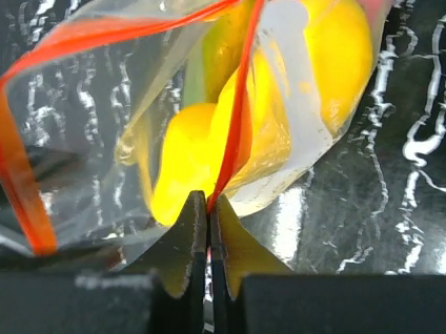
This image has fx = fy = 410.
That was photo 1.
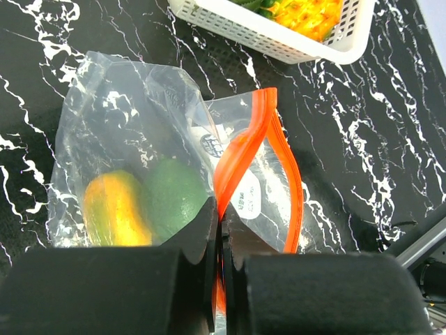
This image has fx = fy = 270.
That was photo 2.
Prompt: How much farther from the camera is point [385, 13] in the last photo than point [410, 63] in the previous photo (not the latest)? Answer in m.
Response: 0.183

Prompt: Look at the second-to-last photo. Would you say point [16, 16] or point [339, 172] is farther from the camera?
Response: point [16, 16]

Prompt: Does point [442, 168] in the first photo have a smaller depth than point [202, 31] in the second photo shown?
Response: yes

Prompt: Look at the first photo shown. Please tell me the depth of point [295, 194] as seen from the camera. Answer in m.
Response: 0.351

